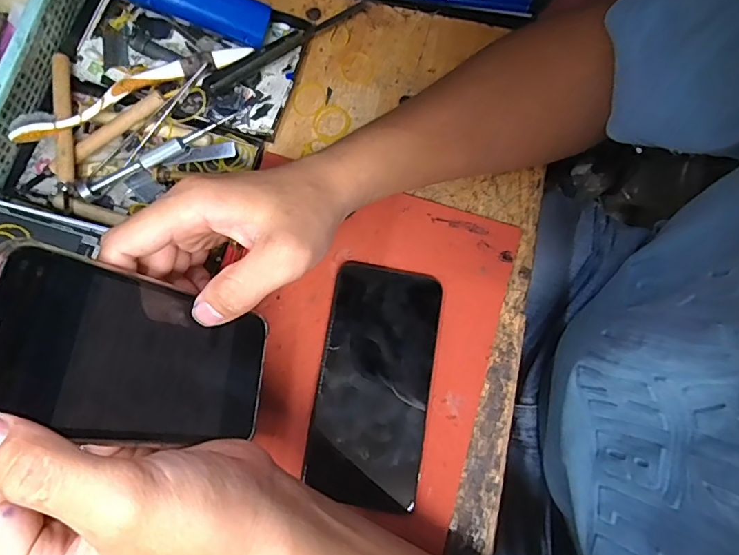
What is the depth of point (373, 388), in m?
0.33
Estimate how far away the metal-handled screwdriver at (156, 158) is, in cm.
36.1
